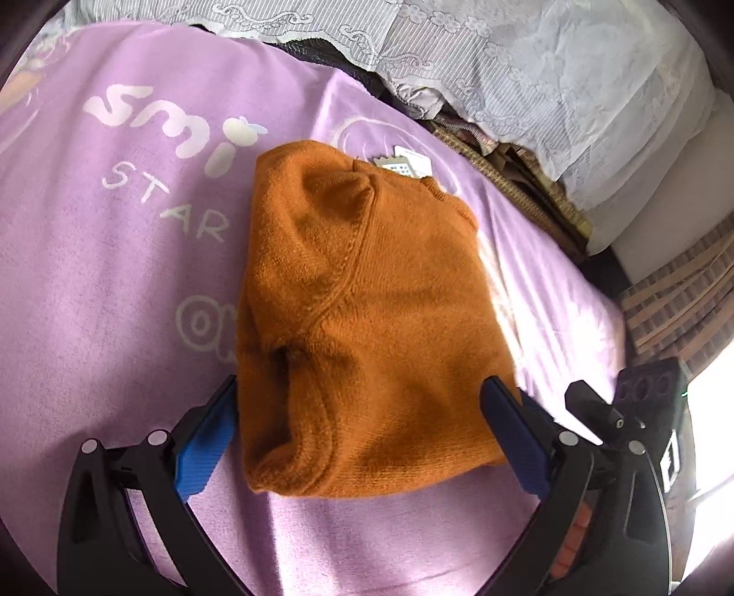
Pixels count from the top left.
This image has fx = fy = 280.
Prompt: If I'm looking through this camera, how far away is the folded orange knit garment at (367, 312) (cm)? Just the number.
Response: 10.5

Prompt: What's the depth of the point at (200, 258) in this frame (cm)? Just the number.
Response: 11.7

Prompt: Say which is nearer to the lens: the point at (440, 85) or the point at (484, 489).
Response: point at (484, 489)

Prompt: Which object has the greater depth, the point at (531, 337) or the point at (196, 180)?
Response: point at (531, 337)

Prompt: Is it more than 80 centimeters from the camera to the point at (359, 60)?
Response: Nope.

